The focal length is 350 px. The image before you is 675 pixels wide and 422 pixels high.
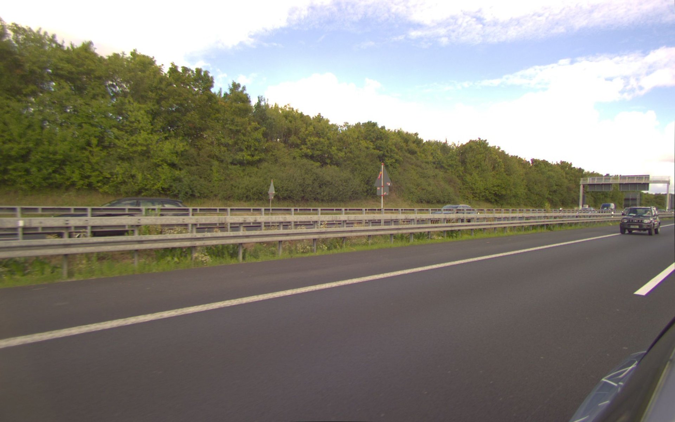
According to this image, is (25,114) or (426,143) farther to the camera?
(426,143)

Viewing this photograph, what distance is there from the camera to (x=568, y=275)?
25.3ft

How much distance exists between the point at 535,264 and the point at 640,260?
11.7 ft

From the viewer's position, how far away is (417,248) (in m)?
12.3

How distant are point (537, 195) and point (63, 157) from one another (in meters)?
81.8

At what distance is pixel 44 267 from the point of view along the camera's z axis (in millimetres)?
7002

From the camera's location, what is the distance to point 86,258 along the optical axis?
7.82m

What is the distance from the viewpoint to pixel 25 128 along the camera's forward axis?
22.4m

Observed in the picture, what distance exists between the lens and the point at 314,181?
123 feet

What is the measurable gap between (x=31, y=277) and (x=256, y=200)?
2648 cm

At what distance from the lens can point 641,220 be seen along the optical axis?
21.3 m

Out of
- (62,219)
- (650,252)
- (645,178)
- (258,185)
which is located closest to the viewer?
(62,219)

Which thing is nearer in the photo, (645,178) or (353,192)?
(353,192)

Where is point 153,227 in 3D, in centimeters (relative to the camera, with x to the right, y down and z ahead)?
(-518, 58, 1009)

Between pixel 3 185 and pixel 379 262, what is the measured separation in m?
26.6

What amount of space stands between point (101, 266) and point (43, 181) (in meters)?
19.8

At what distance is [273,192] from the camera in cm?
2893

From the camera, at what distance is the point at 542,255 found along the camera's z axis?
10.9m

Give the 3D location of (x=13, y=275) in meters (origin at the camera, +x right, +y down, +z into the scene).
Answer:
(-5.98, 1.22, 6.52)

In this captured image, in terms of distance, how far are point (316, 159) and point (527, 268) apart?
111 feet

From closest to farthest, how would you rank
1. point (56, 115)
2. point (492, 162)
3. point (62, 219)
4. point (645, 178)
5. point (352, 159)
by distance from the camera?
point (62, 219), point (56, 115), point (352, 159), point (492, 162), point (645, 178)

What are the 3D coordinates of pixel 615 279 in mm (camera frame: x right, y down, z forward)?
(5919, 1460, 7305)

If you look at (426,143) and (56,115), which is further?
(426,143)
